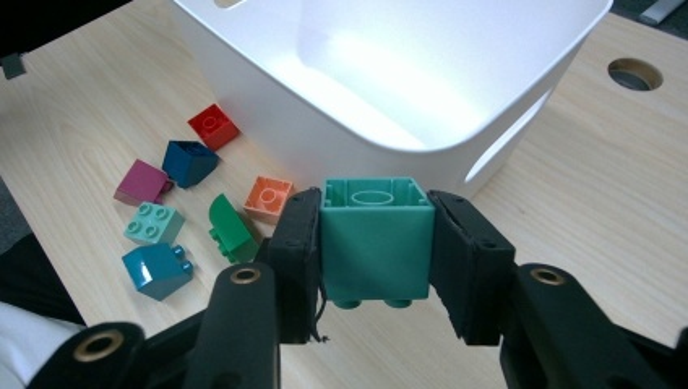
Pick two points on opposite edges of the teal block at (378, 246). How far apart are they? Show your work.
True size ≈ 3.7 cm
Edges: (378, 179), (378, 299)
Size in pixels = 299 − 179 = 120 px
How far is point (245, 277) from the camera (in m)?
0.069
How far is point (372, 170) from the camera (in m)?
0.167
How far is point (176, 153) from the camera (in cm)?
30.3
